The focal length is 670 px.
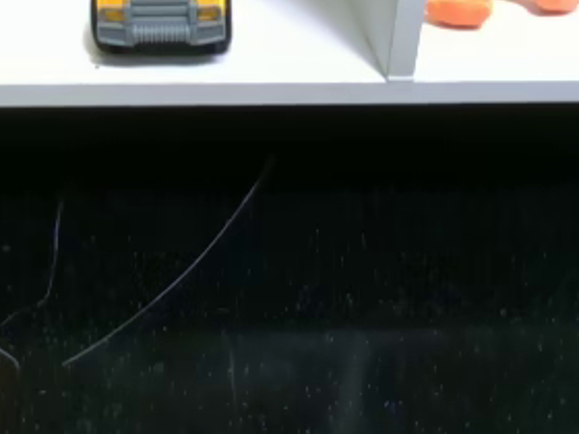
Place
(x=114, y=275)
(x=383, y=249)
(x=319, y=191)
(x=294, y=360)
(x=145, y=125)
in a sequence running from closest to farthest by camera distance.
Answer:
(x=294, y=360) < (x=114, y=275) < (x=383, y=249) < (x=319, y=191) < (x=145, y=125)

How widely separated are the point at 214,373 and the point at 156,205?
120 millimetres

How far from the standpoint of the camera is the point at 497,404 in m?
0.284

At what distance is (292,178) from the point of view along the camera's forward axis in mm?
400

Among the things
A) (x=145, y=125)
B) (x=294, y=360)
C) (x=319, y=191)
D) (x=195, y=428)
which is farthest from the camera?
(x=145, y=125)

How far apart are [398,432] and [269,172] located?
182 mm

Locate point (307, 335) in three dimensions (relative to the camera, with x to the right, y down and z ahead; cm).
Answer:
(0.7, 5.3, 30.6)

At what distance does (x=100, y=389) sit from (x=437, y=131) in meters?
0.280

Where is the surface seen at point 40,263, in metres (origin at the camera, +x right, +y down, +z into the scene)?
(-0.125, 0.023, 0.331)

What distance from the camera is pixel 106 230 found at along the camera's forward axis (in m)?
0.354

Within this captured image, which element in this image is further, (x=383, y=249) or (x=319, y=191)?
(x=319, y=191)

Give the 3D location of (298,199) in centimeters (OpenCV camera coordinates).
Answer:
(0.5, -1.1, 38.6)

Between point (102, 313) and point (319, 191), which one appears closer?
point (102, 313)

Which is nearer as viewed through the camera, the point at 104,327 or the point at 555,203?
the point at 104,327

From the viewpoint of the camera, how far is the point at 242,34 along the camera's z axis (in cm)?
32.0

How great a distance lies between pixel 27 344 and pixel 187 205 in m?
0.118

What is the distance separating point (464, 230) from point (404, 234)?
0.111 feet

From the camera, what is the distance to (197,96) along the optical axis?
0.288 metres

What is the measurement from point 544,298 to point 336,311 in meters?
0.102

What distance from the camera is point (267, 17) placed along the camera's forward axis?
336 millimetres

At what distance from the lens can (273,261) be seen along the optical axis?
1.126ft

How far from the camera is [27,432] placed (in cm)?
25.8

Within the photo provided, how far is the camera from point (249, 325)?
0.309 metres
